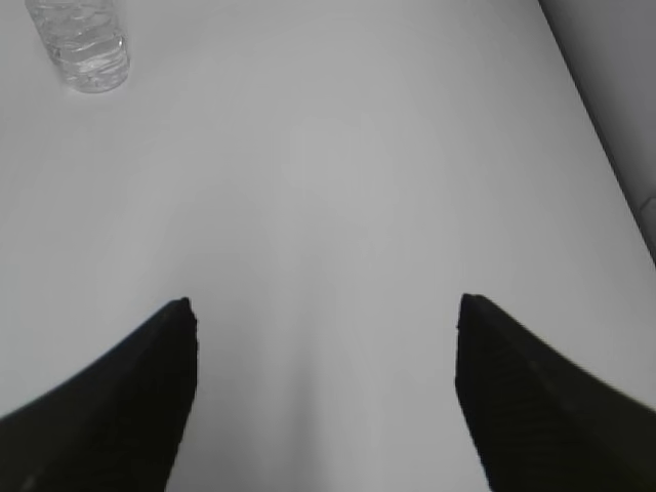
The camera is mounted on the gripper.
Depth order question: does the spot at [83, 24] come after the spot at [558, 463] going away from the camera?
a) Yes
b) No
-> a
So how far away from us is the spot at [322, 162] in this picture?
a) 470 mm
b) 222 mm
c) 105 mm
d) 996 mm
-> a
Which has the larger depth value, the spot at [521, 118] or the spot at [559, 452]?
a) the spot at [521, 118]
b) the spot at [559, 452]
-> a
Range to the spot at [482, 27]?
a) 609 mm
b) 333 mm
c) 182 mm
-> a
